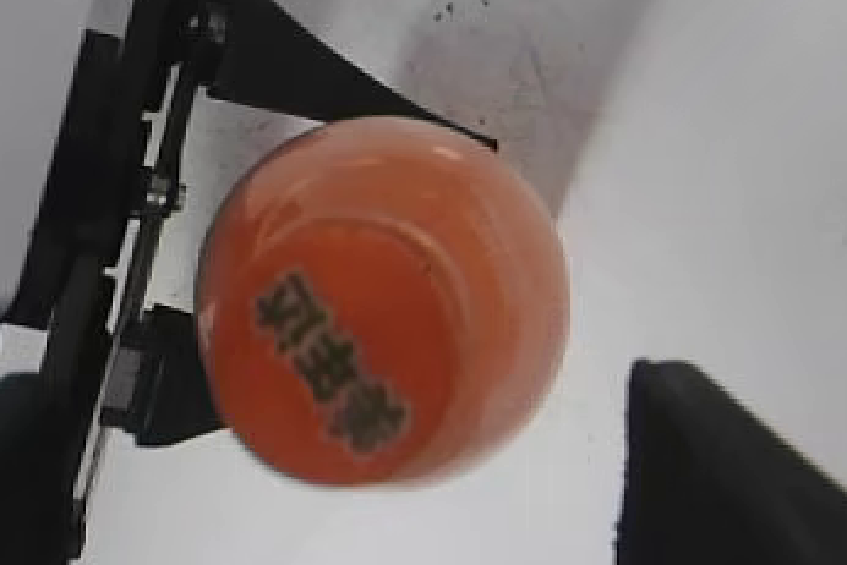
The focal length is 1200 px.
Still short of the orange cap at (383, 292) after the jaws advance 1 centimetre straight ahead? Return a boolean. true
